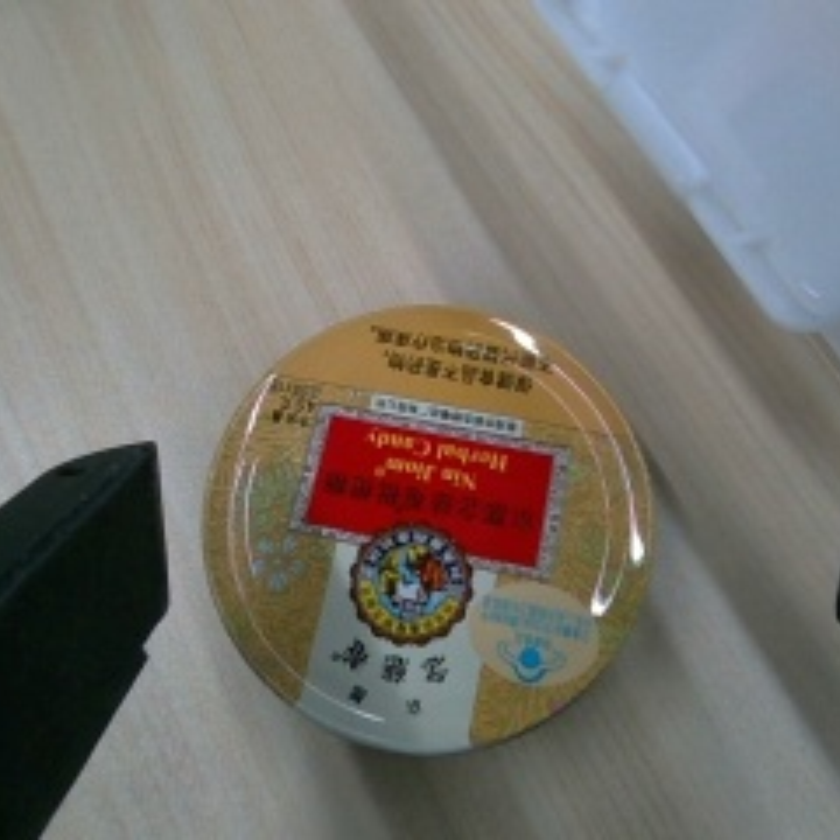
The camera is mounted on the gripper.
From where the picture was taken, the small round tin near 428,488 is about 4.7 inches away.
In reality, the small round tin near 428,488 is 2.7 inches wide.
